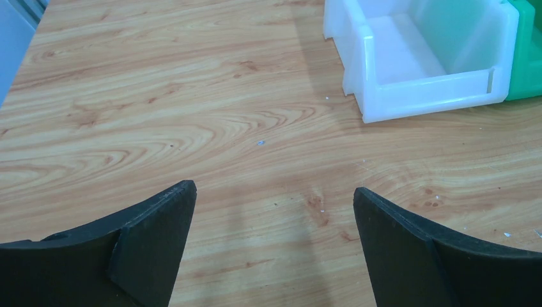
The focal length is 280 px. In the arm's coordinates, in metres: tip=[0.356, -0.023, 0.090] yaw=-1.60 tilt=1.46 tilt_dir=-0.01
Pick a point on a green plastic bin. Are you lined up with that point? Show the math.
Green plastic bin: pixel (525, 82)
Where the gripper would land if lowered vertically: (285, 235)
Error right in the picture: about 0.199 m
Error up in the picture: about 0.112 m
Picture right, in the arm's axes = (cos(yaw), sin(yaw)) = (cos(-1.60), sin(-1.60)) = (-0.029, -1.000)
Picture up, in the arm's axes = (-sin(yaw), cos(yaw)) = (1.000, -0.029)
Move = error right * picture right + error up * picture up = 0.199 * (-0.029, -1.000) + 0.112 * (1.000, -0.029) = (0.106, -0.202) m
New position = tip + move = (0.356, -0.023) + (0.106, -0.202) = (0.462, -0.225) m
Length of the move = sqrt(0.106^2 + (-0.202)^2) = 0.228 m
Lined up (within 0.02 m)? 0.228 >= 0.02, so no
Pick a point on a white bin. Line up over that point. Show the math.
White bin: pixel (425, 49)
Where the gripper would land if lowered vertically: (285, 235)
Error right in the picture: about 0.155 m
Error up in the picture: about 0.203 m
Picture right, in the arm's axes = (cos(yaw), sin(yaw)) = (cos(-1.60), sin(-1.60)) = (-0.029, -1.000)
Picture up, in the arm's axes = (-sin(yaw), cos(yaw)) = (1.000, -0.029)
Move = error right * picture right + error up * picture up = 0.155 * (-0.029, -1.000) + 0.203 * (1.000, -0.029) = (0.199, -0.161) m
New position = tip + move = (0.356, -0.023) + (0.199, -0.161) = (0.555, -0.184) m
Length of the move = sqrt(0.199^2 + (-0.161)^2) = 0.256 m
Lined up to begin with (within 0.02 m)? 0.256 >= 0.02, so no
